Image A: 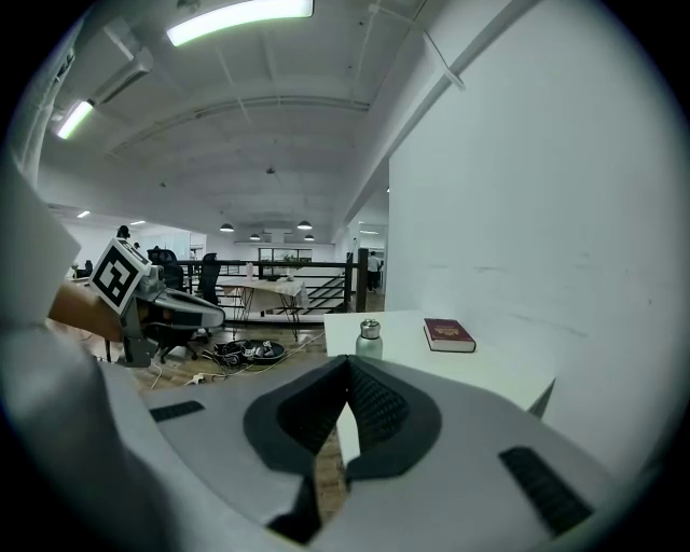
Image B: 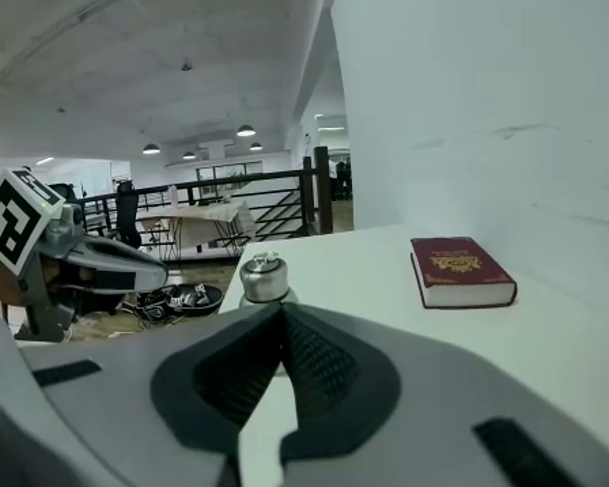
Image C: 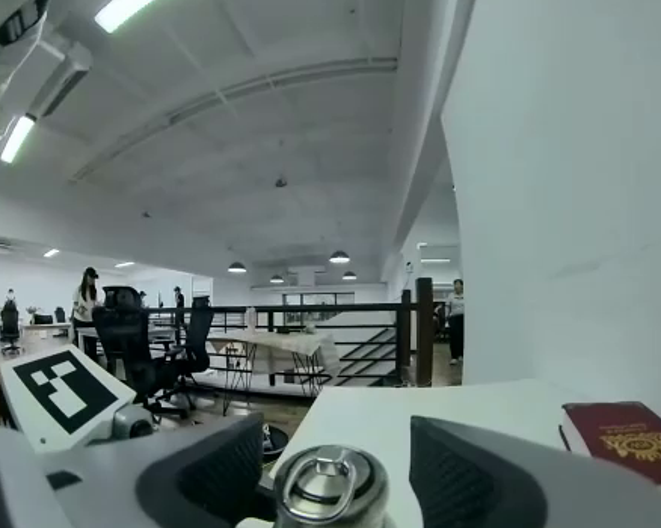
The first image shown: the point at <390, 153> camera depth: 5 ft
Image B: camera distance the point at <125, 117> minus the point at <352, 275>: 11 ft
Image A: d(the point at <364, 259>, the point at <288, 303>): 5 ft
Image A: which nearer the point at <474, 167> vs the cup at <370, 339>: the cup at <370, 339>
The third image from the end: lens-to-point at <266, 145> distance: 9 ft
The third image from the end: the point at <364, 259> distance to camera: 9 ft
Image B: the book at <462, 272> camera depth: 1 ft
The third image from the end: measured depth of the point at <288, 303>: 7 ft
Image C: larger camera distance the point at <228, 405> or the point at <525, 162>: the point at <228, 405>
